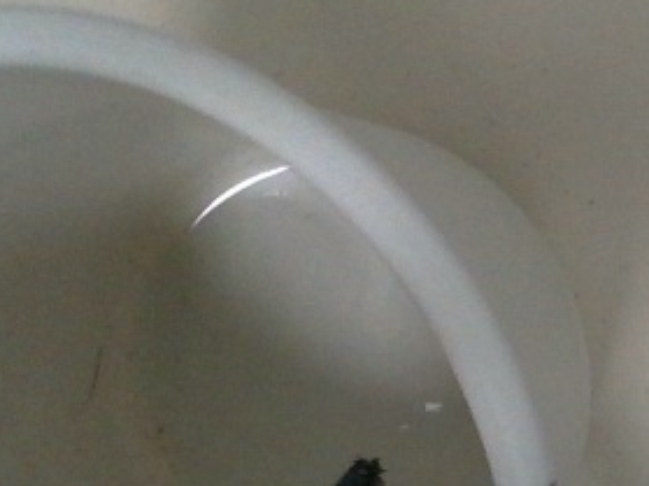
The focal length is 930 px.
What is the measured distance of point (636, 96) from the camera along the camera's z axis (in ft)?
0.471

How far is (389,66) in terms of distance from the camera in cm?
15.7

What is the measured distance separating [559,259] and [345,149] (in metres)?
0.086

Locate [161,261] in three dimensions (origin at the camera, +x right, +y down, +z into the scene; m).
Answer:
(-0.029, 0.003, 0.172)

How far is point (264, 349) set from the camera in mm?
166

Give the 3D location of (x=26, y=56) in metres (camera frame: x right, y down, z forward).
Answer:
(-0.024, -0.015, 0.080)

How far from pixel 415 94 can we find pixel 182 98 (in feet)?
0.280

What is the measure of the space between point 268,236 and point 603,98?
62 mm

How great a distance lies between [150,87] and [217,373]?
3.89 inches

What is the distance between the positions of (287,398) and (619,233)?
0.064 meters

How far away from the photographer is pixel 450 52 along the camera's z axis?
15.4 cm

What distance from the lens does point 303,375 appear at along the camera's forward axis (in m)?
0.164

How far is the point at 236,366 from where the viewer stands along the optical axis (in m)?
0.168

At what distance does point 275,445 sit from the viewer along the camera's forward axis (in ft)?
0.544

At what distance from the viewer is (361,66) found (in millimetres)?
159

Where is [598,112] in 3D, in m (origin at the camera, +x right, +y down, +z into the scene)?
(0.044, -0.021, 0.146)

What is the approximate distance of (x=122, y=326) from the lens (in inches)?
6.82
